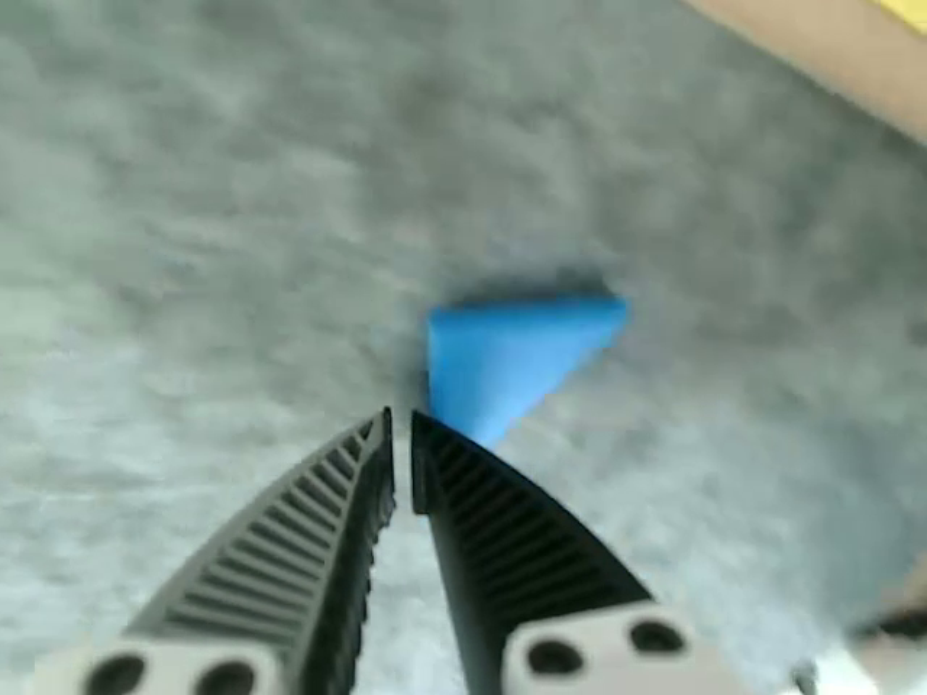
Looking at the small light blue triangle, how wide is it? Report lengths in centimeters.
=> 2.4 cm
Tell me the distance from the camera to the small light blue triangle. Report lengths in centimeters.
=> About 11.6 cm.
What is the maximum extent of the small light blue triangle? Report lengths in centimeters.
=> 3.6 cm or so.
